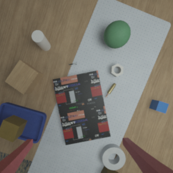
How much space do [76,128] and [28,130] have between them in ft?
0.477

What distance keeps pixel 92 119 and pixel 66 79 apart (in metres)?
0.137

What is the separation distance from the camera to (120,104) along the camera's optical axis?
32.6 centimetres

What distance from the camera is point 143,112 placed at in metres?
0.333

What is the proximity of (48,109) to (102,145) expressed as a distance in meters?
0.196

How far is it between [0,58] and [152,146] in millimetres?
527

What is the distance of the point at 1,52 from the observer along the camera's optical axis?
290 mm

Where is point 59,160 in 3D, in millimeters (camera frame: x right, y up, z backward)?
(-83, -226, -312)

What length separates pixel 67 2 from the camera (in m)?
0.306

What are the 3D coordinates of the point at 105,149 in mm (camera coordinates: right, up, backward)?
(54, -182, -310)

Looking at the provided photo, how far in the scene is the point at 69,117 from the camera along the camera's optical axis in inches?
11.85

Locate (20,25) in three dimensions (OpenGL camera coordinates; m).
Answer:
(-0.195, 0.181, -0.294)

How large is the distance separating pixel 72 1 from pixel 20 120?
0.379 m

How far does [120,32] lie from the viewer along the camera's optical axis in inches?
10.02

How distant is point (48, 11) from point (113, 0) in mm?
194

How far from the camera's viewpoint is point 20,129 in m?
0.266

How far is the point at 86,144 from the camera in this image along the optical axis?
31.9 cm

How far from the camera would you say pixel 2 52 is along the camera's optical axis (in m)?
0.291
